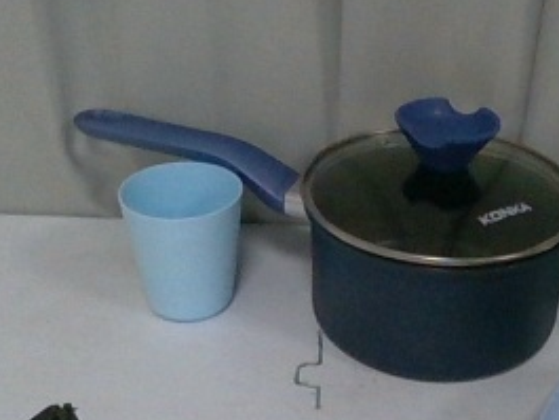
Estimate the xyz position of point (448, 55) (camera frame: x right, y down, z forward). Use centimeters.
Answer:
(11.2, -10.1, 55.4)

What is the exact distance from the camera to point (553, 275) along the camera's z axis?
18.88 inches

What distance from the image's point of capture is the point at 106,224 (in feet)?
2.148

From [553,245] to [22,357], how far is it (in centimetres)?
32.3

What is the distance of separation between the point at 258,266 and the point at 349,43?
0.559 ft

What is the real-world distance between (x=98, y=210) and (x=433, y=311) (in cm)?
30.1

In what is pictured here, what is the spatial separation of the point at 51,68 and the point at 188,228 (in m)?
0.164

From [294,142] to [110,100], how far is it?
0.429 feet

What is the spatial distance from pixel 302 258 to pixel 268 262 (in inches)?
0.97

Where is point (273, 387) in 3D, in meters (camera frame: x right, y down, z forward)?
(-0.003, 0.105, 0.495)

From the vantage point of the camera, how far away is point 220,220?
510mm

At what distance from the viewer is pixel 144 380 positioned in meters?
0.502

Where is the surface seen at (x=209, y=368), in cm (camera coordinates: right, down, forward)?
(-4.1, 9.6, 51.0)

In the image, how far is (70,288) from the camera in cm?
58.4

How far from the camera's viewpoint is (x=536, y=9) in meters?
0.531

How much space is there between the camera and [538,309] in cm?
48.5

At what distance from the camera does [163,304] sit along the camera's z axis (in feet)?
1.785

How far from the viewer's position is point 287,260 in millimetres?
611
